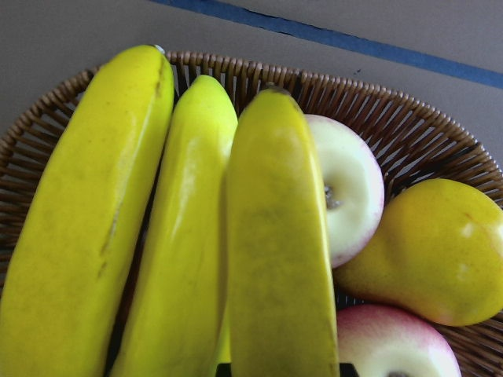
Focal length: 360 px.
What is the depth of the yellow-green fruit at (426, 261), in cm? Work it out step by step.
Actual size ≈ 7.1 cm
Edges: (411, 310), (453, 181)
Size in pixels = √((453 - 411)² + (310 - 181)²) = 136 px
Distance = focal length · actual size / size in pixels = 360 · 7.1 / 136 = 18.8 cm
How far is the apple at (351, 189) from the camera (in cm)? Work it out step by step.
Actual size ≈ 6.0 cm
Edges: (340, 123), (361, 248)
Size in pixels = √((361 - 340)² + (248 - 123)²) = 127 px
Distance = focal length · actual size / size in pixels = 360 · 6.0 / 127 = 17.0 cm
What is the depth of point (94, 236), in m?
0.13
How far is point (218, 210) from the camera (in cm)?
14.6
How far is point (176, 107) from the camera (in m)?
0.17
